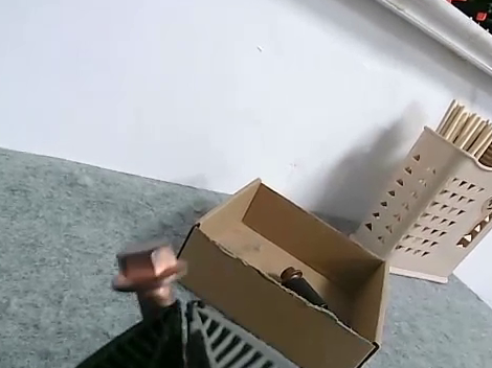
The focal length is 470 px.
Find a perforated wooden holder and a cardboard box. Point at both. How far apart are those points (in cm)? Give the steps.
Perforated wooden holder: pixel (444, 200), depth ≈ 50.2 cm
Cardboard box: pixel (258, 233), depth ≈ 47.8 cm
Offset across the image ≈ 20.2 cm
Depth offset = 50.2 - 47.8 = 2.4 cm
Distance = sqrt(offset across the image^2 + depth offset^2) = sqrt(20.2^2 + 2.4^2) = 20.3 cm
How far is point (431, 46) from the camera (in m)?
0.502
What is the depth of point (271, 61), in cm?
44.8
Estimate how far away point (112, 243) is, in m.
0.360
